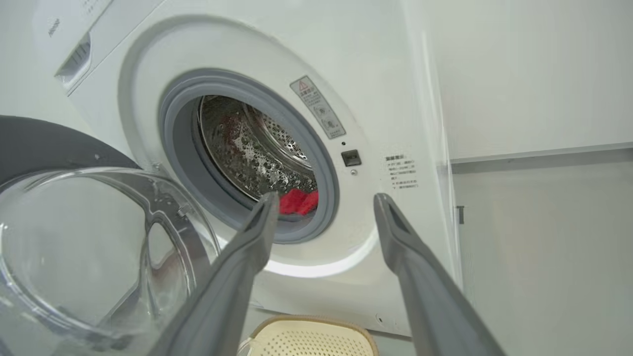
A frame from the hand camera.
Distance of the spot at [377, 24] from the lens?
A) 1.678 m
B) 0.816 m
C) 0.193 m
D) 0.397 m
C) 0.193 m
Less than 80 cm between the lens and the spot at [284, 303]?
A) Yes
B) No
A) Yes
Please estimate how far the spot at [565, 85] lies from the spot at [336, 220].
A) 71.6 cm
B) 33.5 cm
A) 71.6 cm
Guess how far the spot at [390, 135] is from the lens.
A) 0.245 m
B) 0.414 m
A) 0.245 m
